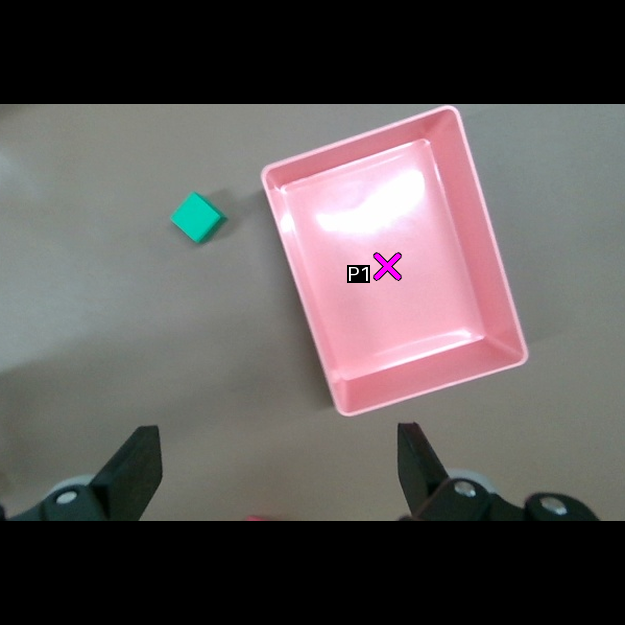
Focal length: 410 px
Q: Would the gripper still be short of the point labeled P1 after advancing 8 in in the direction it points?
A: Yes
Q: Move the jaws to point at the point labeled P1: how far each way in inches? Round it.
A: 5 in to the right, 1 in up
